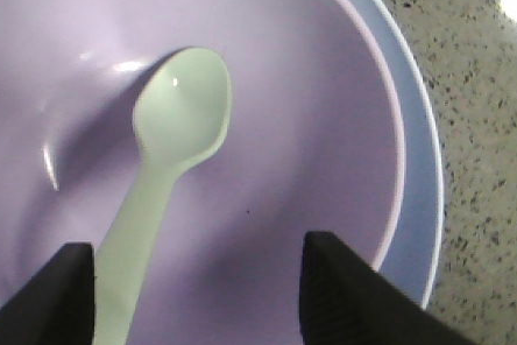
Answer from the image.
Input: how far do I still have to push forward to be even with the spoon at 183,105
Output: Depth-wise, along the approach, the spoon at 183,105 lies in front of the fingers by 9cm.
